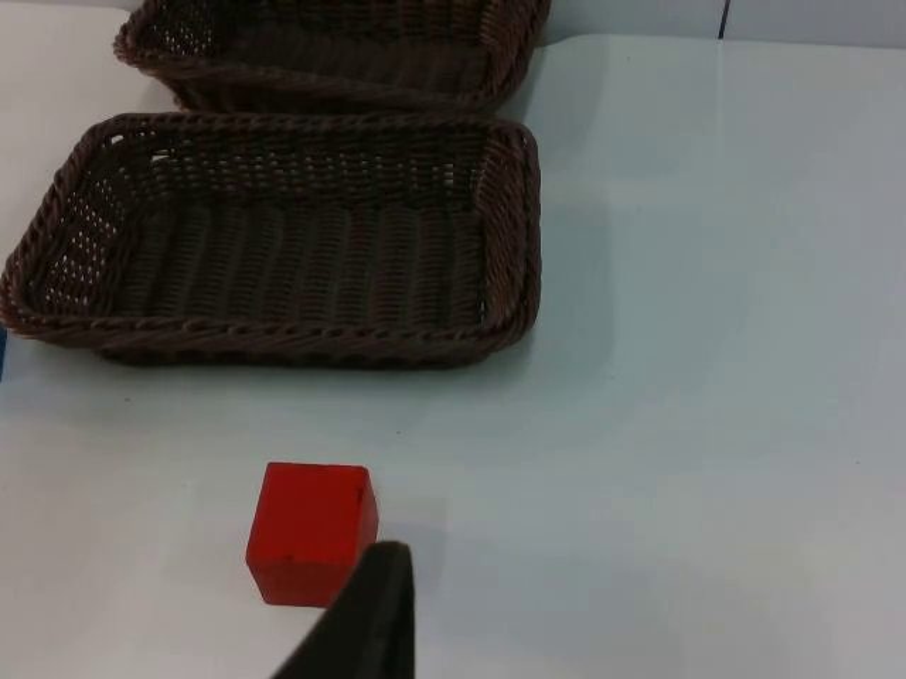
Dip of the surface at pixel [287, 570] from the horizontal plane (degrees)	90
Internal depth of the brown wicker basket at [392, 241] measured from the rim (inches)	2.0
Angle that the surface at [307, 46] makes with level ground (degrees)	0
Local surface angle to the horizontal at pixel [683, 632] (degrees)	0
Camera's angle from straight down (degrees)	42
